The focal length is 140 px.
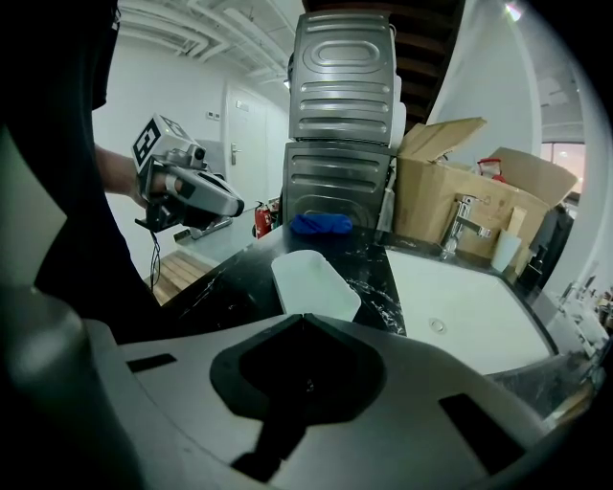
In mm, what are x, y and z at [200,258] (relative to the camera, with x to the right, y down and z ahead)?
(-1056, 166, 1251)

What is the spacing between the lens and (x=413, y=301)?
0.582ft

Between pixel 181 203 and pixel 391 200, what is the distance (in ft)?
2.576

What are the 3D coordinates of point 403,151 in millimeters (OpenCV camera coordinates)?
(477, -446, 565)

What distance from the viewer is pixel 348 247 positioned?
1.036ft

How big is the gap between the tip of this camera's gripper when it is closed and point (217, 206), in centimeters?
15.0

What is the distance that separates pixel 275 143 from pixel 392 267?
3521 mm

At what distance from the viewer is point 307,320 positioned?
0.097 meters

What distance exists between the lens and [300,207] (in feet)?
2.528

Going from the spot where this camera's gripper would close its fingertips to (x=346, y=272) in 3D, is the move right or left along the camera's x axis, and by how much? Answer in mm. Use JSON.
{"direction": "right", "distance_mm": 73}

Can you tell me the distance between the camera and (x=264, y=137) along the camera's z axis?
2.471m

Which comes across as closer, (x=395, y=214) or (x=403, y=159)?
(x=403, y=159)

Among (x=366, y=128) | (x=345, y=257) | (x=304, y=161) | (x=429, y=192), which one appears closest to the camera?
(x=345, y=257)

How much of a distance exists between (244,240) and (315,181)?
1168 millimetres

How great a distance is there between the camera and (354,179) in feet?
2.035

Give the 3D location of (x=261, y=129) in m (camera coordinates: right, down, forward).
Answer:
(-0.868, -2.188, 2.329)

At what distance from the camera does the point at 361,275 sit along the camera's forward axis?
0.755 feet

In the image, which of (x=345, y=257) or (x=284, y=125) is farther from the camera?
(x=284, y=125)

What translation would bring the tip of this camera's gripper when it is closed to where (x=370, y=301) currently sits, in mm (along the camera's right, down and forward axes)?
(93, 28, 72)

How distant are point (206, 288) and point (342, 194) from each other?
655 mm

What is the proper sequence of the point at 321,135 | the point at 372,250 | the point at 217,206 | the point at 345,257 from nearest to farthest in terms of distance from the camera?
the point at 217,206
the point at 345,257
the point at 372,250
the point at 321,135

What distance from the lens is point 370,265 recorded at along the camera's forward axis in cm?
25.8

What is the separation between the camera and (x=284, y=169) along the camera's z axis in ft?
2.322

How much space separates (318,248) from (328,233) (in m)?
0.081

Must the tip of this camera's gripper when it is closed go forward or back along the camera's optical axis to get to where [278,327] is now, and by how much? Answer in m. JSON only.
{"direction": "back", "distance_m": 0.021}

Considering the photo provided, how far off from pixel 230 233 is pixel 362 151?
5.549ft
